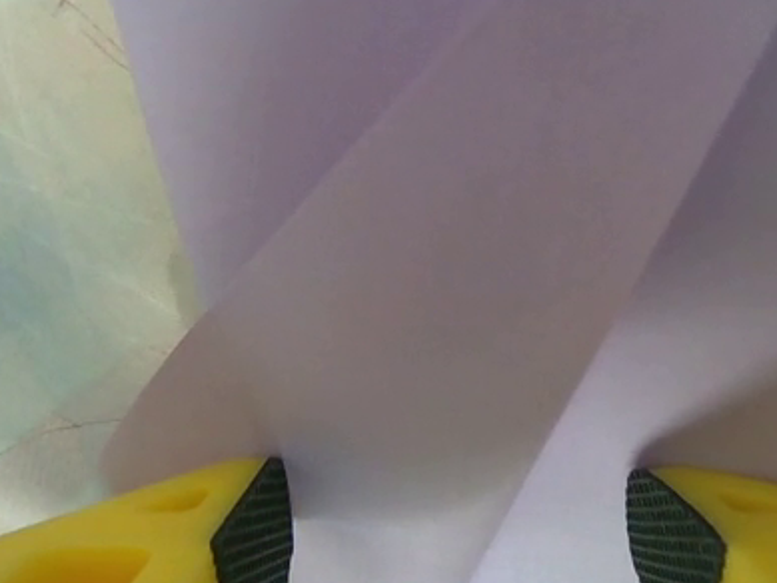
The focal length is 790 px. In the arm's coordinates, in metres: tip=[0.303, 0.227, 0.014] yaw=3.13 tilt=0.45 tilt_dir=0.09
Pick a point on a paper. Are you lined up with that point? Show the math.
Paper: pixel (440, 68)
Where the gripper would land: (484, 469)
Gap right in the image: about -0.005 m
Gap up in the image: about 0.051 m
Image right, in the arm's axes = (cos(yaw), sin(yaw)) = (cos(3.13), sin(3.13)) = (-1.000, 0.012)
Image up, in the arm's axes = (-sin(yaw), cos(yaw)) = (-0.012, -1.000)
Move = gap right * image right + gap up * image up = -0.005 * (-1.000, 0.012) + 0.051 * (-0.012, -1.000) = (0.004, -0.051) m
Target = tip + move = (0.303, 0.227) + (0.004, -0.051) = (0.307, 0.176) m
Distance to move = sqrt(0.004^2 + (-0.051)^2) = 0.051 m
Lined up (within 0.02 m)? 0.051 >= 0.02, so no
